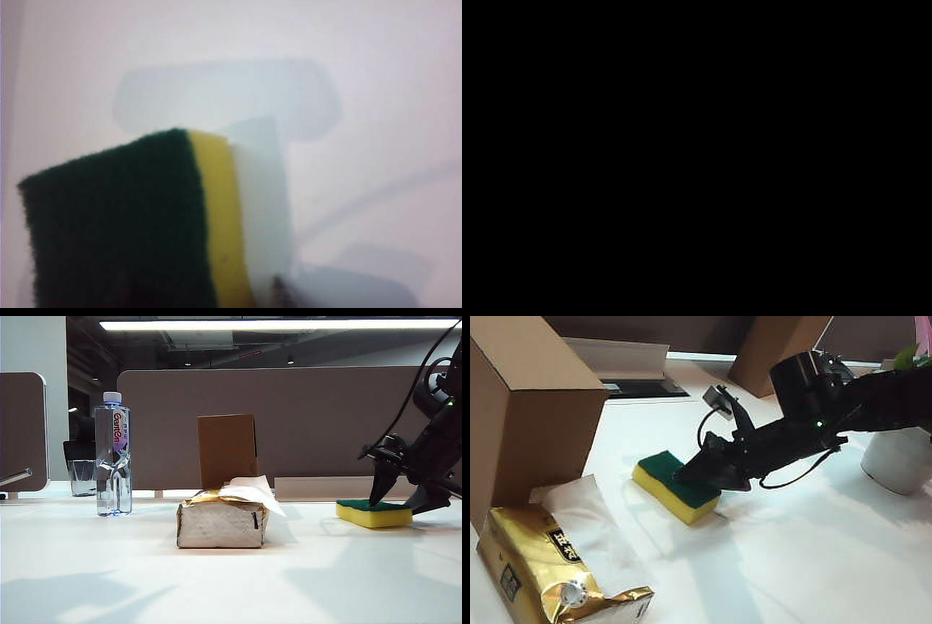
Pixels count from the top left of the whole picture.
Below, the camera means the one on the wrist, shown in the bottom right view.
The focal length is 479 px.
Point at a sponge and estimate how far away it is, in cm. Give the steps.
Pixel: (675, 483)
Opposite edges: (642, 459), (708, 512)
Apparent span = sqrt((708 - 642)**2 + (512 - 459)**2) = 85 px
Actual span ~ 11.1 cm
Depth = focal length * actual span / apparent span = 479 * 11.1 / 85 = 62.6 cm
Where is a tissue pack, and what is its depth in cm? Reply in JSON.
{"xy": [558, 587], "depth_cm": 37.9}
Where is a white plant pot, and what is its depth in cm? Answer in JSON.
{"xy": [898, 460], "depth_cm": 88.6}
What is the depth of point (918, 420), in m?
0.471
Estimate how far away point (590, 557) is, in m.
0.412
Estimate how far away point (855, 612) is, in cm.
59.6
